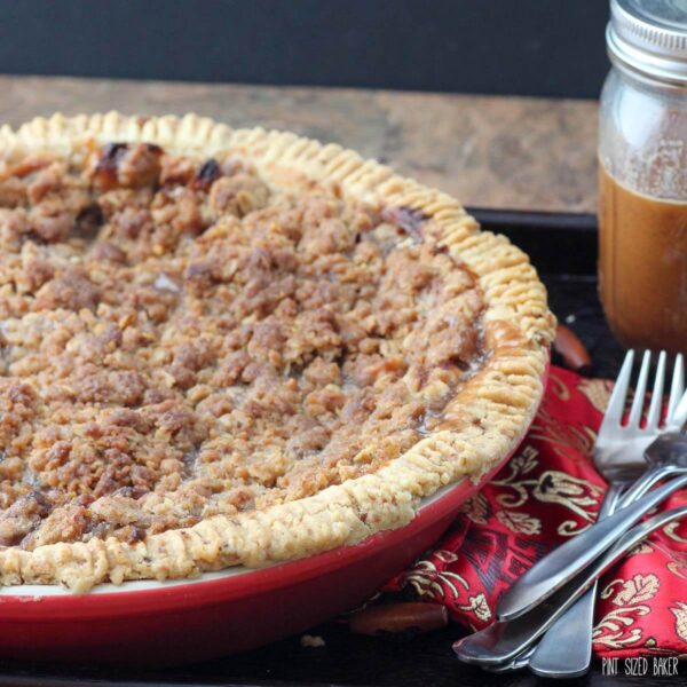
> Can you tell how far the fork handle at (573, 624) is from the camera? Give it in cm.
About 57.8cm.
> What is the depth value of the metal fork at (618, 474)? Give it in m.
About 0.640m.
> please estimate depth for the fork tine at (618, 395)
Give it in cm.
65.7cm, roughly.
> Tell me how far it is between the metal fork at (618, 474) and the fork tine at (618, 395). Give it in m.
It comes to 0.030m.
